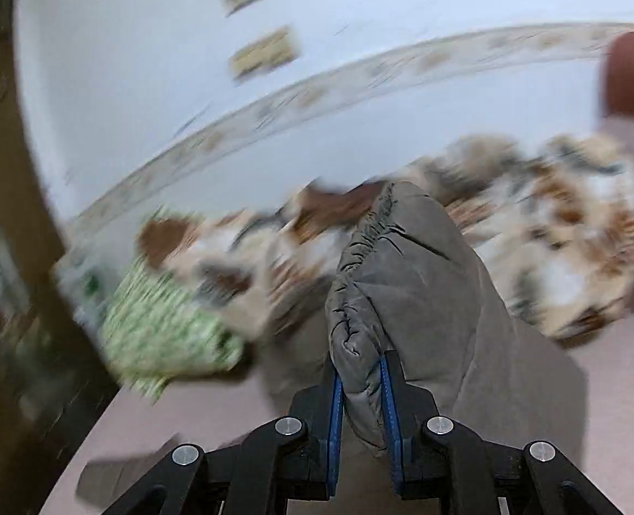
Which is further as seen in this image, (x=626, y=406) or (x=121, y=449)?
(x=121, y=449)

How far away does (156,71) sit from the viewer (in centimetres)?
82.5

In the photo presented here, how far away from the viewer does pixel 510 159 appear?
22.40 inches

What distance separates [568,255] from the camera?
17.97 inches

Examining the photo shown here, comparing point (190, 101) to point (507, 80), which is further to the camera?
point (190, 101)

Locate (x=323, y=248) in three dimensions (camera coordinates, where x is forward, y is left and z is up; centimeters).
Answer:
(66.6, -1.2, 1.8)

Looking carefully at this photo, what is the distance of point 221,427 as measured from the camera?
60.2 centimetres

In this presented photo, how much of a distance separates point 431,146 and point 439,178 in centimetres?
15.4

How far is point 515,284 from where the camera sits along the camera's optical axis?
45.7 cm

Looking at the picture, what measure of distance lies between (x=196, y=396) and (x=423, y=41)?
3.238ft

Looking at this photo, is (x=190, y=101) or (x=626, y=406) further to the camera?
(x=190, y=101)

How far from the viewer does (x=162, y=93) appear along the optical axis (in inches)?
33.47

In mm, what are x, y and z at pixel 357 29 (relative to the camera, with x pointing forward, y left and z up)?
(662, -80, 546)

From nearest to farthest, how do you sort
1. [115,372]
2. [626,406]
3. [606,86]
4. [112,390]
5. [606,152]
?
1. [626,406]
2. [606,152]
3. [606,86]
4. [115,372]
5. [112,390]

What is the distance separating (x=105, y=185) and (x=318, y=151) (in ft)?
2.69

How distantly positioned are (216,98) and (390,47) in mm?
471

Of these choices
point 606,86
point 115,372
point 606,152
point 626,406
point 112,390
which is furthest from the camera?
point 112,390

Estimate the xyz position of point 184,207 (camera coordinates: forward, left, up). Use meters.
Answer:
(0.969, 0.408, 0.153)

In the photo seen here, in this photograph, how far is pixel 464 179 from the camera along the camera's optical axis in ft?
1.98

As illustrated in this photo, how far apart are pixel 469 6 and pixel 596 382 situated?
0.82 meters

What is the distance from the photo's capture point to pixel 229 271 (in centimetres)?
67.4

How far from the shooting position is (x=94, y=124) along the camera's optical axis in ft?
3.13

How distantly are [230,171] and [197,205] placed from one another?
0.518 ft
